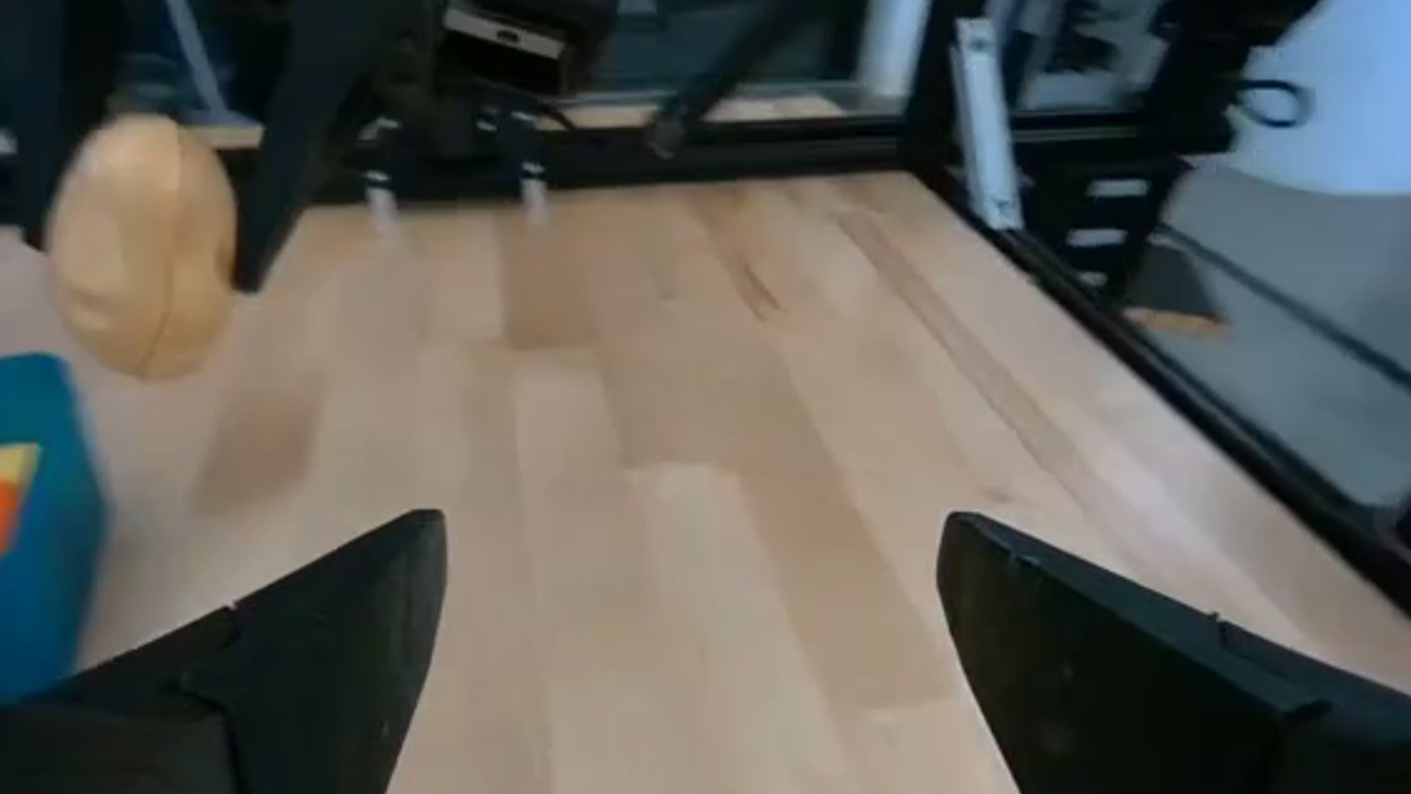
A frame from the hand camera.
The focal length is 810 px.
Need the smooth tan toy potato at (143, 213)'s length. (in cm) 5.6 centimeters
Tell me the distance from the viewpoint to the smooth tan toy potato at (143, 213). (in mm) 166 millimeters
